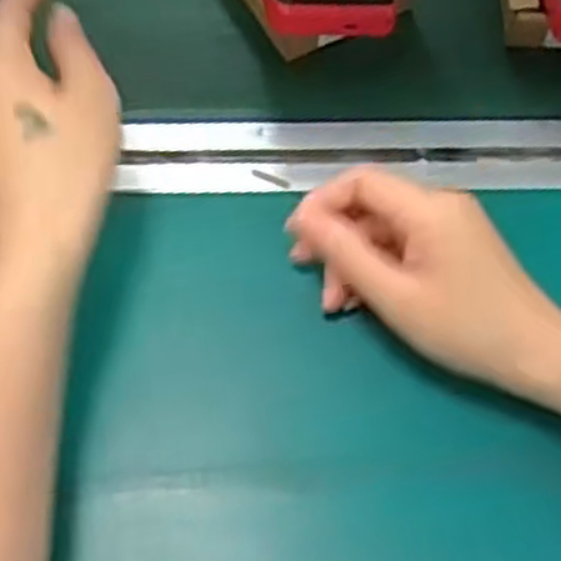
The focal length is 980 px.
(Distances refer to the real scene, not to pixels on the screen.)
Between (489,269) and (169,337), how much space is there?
0.144 metres

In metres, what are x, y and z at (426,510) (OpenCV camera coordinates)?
(0.063, 0.099, 0.434)

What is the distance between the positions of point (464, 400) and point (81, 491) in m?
0.169

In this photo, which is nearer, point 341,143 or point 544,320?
point 544,320

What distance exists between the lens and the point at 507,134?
50.3 centimetres

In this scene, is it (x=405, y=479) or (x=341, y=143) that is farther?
(x=341, y=143)

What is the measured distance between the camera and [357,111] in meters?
0.518

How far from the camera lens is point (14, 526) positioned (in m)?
0.349

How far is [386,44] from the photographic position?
0.521 meters

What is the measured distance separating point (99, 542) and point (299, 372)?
0.366 ft

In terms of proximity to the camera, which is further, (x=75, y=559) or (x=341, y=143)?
(x=341, y=143)

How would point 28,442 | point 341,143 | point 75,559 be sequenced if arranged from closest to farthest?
1. point 28,442
2. point 75,559
3. point 341,143

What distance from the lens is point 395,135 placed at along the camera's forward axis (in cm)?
50.0

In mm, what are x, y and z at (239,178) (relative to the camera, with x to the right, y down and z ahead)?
(-20, -51, 482)

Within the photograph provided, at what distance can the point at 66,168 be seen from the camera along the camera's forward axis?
0.380 meters

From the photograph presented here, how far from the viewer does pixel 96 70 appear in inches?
16.15

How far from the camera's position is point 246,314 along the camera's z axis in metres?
0.449

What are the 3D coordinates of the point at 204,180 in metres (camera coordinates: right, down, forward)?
(-0.038, -0.049, 0.480)

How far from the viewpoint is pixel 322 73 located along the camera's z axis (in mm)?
527

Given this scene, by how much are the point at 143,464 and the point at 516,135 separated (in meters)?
0.250

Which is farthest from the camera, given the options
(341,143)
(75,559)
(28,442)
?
(341,143)

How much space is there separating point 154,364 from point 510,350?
153 mm

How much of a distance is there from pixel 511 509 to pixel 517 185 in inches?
6.04
